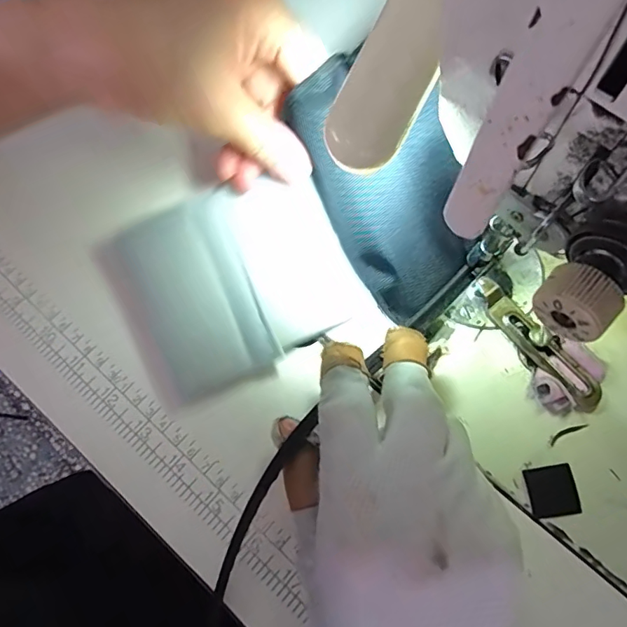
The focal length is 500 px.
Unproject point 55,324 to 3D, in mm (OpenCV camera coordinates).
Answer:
(-138, 6, 269)

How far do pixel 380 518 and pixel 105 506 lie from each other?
12.19 inches

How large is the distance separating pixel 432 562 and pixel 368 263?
0.149m

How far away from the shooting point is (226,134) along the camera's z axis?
23.5cm

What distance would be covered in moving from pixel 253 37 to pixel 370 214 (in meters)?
0.095

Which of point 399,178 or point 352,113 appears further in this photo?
point 399,178

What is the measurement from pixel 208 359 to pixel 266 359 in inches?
1.15

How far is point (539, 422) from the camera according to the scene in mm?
237

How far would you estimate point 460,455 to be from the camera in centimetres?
18.2

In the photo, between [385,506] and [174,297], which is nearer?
[385,506]

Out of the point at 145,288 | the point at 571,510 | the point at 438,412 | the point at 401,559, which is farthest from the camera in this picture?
the point at 145,288

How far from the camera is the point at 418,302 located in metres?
0.252

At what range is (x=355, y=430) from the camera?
0.584 feet

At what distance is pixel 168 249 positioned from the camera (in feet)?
0.844

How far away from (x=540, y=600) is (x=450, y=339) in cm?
12.2

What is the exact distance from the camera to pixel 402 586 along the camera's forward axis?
153 mm

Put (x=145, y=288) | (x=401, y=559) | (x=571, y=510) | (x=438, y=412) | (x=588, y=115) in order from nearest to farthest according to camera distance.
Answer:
(x=588, y=115)
(x=401, y=559)
(x=438, y=412)
(x=571, y=510)
(x=145, y=288)

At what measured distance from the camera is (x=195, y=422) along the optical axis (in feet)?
0.807

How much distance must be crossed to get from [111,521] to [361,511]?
29.0 centimetres

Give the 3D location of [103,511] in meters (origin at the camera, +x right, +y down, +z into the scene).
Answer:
(-0.164, 0.155, 0.387)

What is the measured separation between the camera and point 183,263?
0.837ft

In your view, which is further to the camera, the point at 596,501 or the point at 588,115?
the point at 596,501

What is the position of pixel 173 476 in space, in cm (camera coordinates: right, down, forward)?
(-6.8, 7.9, 23.9)
